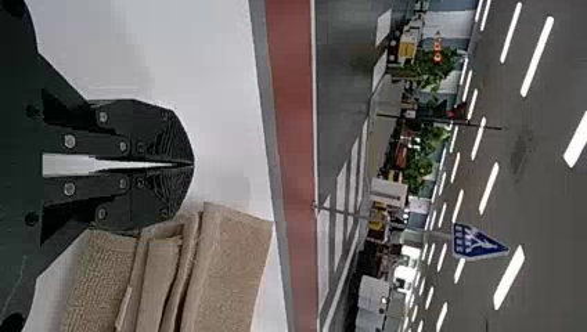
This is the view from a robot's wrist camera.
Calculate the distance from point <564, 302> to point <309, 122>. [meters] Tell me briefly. Straight-line distance, point <564, 302> to point <309, 122>: 3.245 m.
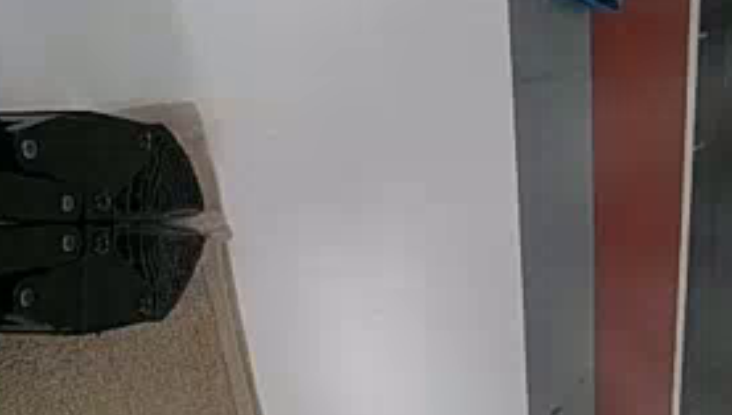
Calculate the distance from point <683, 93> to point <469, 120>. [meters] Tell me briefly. Straight-line distance, point <683, 93> to point <469, 120>: 2.576 m.
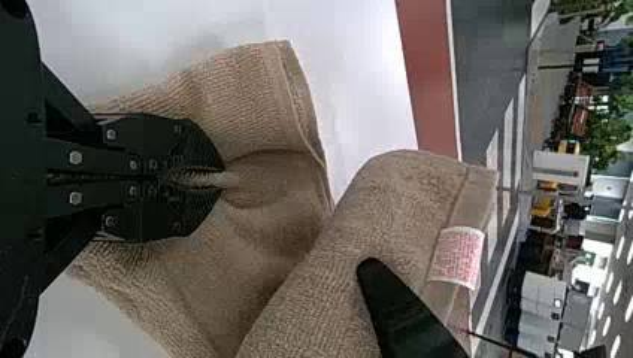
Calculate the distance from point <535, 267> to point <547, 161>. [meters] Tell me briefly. Straight-line distance, point <535, 267> to point <547, 161>: 2.031 m.
